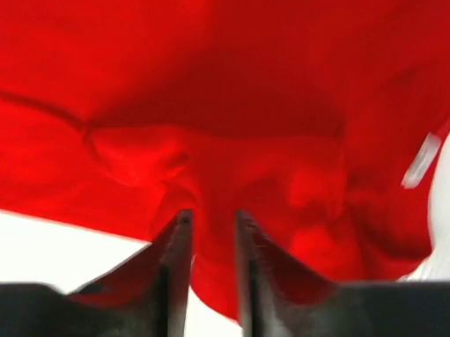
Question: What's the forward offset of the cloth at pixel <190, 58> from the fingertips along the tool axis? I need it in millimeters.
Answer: 127 millimeters.

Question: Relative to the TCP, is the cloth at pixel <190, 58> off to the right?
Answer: No.

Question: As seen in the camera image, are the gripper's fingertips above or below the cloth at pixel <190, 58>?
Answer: Below.

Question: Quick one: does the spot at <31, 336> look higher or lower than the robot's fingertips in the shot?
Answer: Lower.

